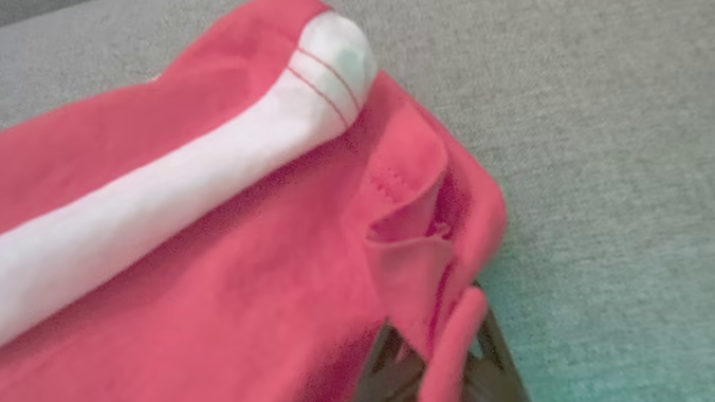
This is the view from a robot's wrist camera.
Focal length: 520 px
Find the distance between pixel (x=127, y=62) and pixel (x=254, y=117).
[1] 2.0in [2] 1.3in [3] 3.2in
3

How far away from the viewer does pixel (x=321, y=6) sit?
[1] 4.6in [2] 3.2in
1

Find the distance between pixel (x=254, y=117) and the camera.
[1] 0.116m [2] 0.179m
1

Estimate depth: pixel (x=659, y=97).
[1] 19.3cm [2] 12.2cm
2

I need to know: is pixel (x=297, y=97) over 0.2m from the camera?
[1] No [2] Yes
1

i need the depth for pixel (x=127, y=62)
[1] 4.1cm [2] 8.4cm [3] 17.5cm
3

